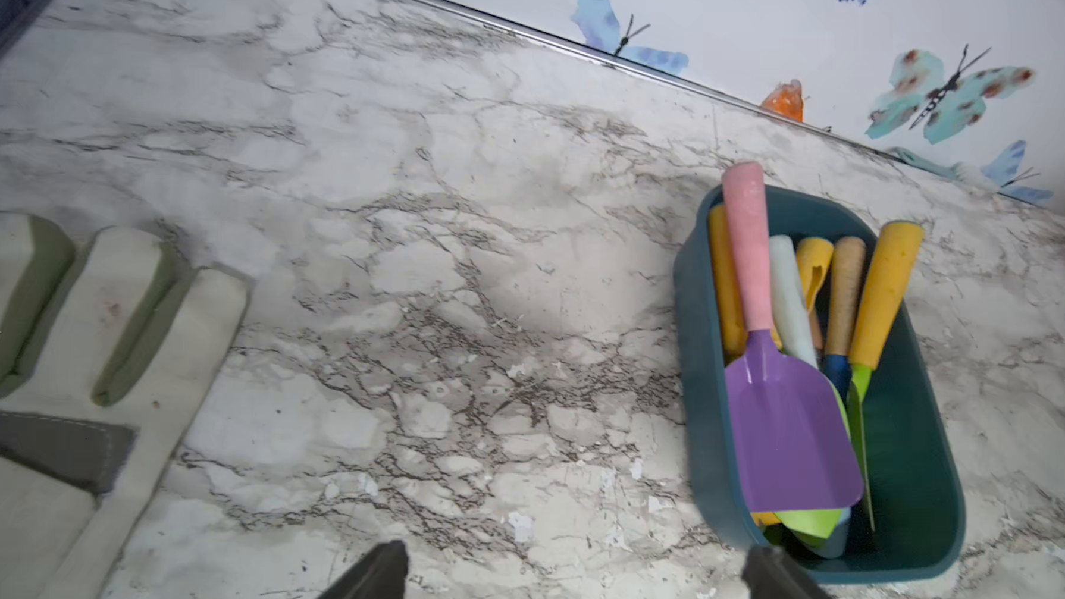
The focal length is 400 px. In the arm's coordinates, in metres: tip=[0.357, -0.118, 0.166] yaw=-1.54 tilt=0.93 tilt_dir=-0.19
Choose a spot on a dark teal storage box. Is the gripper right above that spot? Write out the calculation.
Dark teal storage box: at (912, 548)
Where the gripper would land: (500, 547)
Offset right in the picture ~ 0.243 m
Offset up in the picture ~ -0.002 m
Picture right, in the arm's axes = (cos(yaw), sin(yaw)) = (cos(-1.54), sin(-1.54)) = (0.031, -1.000)
Picture up, in the arm's axes = (-sin(yaw), cos(yaw)) = (1.000, 0.031)
Move = offset right * picture right + offset up * picture up = 0.243 * (0.031, -1.000) + (-0.002) * (1.000, 0.031) = (0.006, -0.243) m
New position = tip + move = (0.357, -0.118) + (0.006, -0.243) = (0.363, -0.361) m
Length of the move = sqrt(0.006**2 + (-0.243)**2) = 0.243 m
Lined up (within 0.02 m)? 0.243 >= 0.02, so no
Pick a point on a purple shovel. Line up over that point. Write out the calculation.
Purple shovel: at (797, 463)
Where the gripper would land: (500, 547)
Offset right in the picture ~ 0.167 m
Offset up in the picture ~ 0.041 m
Picture right, in the arm's axes = (cos(yaw), sin(yaw)) = (cos(-1.54), sin(-1.54)) = (0.031, -1.000)
Picture up, in the arm's axes = (-sin(yaw), cos(yaw)) = (1.000, 0.031)
Move = offset right * picture right + offset up * picture up = 0.167 * (0.031, -1.000) + 0.041 * (1.000, 0.031) = (0.046, -0.166) m
New position = tip + move = (0.357, -0.118) + (0.046, -0.166) = (0.403, -0.284) m
Length of the move = sqrt(0.046**2 + (-0.166)**2) = 0.172 m
Lined up to begin with (within 0.02 m)? 0.172 >= 0.02, so no
